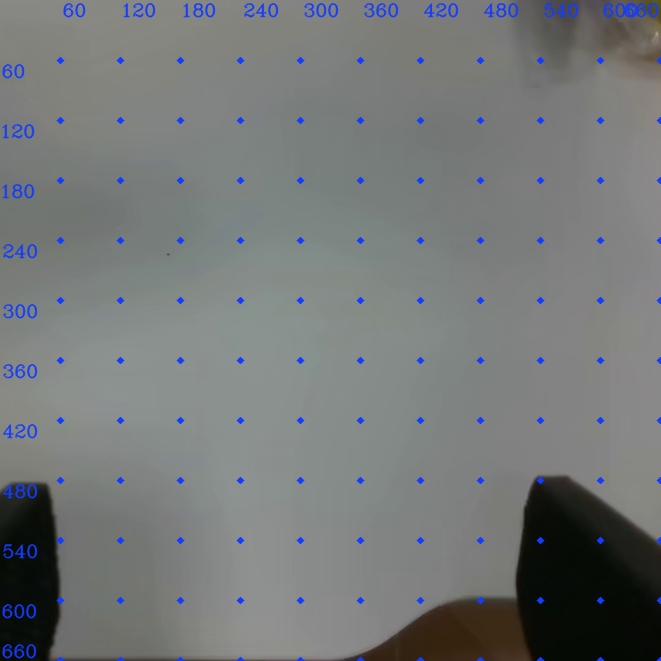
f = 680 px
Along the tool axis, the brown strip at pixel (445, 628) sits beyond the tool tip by 6.0 in.
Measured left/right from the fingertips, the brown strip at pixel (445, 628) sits 3.2 in right.
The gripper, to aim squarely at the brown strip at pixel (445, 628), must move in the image down.
